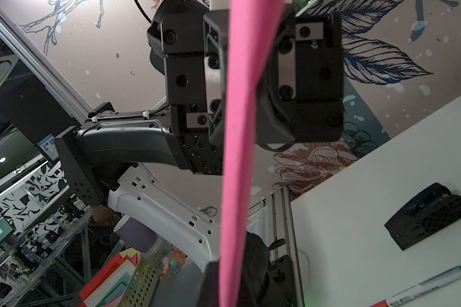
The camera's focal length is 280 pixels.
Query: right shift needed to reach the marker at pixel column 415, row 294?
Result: Yes.
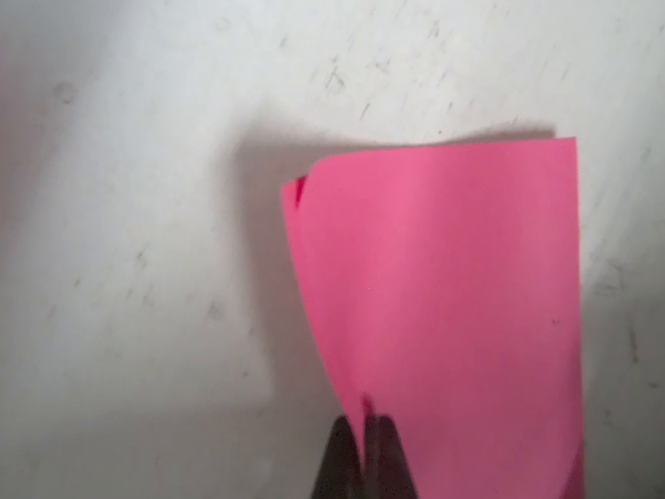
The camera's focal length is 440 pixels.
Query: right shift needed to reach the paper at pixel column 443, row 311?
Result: Yes.
